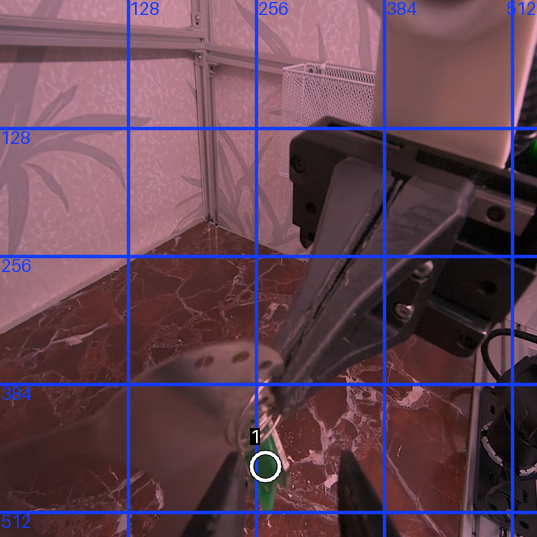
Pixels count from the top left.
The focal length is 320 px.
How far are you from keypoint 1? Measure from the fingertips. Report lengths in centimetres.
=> 0.8
